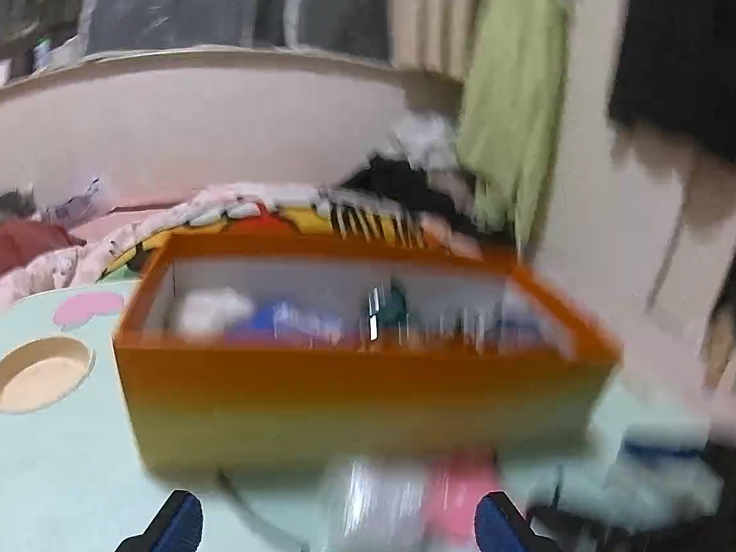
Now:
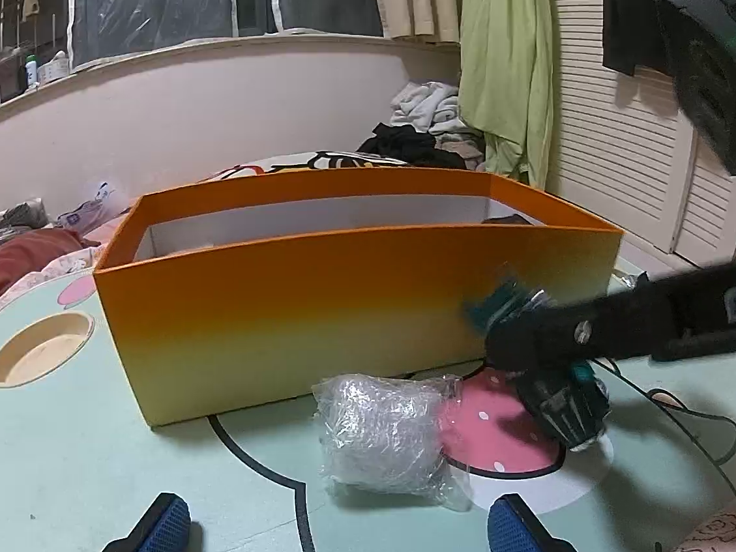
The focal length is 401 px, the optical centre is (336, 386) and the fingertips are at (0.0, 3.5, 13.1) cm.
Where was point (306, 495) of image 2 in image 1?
out of view
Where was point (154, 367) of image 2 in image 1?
[162, 425]
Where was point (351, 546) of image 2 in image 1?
out of view
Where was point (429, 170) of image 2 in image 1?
[435, 241]
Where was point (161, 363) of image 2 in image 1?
[170, 422]
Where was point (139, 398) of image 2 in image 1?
[141, 440]
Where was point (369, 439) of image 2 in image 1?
[374, 524]
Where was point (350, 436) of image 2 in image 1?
[358, 520]
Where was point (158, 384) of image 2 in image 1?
[165, 438]
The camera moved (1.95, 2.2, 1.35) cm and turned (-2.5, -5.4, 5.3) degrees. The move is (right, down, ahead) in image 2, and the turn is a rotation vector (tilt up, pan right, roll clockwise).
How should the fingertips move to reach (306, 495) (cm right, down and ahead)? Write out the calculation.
Same point in image 1: out of view, so can't triangulate
Depth by eye ≈ 13.5 cm
Right of the camera = (x - centre x) * depth / focal length = (306 - 336) * 13.5 / 401 = -1.0 cm
Down from the camera = (y - centre y) * depth / focal length = (495 - 386) * 13.5 / 401 = 3.7 cm
Offset = (right, down, depth) - fingertips = (-1.0, 3.7, 13.5) - (0.0, 3.5, 13.1) = (-1.0, 0.2, 0.4) cm
Is that point where the fingertips would close? yes
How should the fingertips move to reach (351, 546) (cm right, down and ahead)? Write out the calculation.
Same point in image 1: out of view, so can't triangulate
Depth by eye ≈ 12.0 cm
Right of the camera ≈ 0.5 cm
Down from the camera ≈ 5.1 cm
Offset = (right, down, depth) - fingertips = (0.5, 5.1, 12.0) - (0.0, 3.5, 13.1) = (0.5, 1.6, -1.1) cm
Is that point where the fingertips would close? maybe
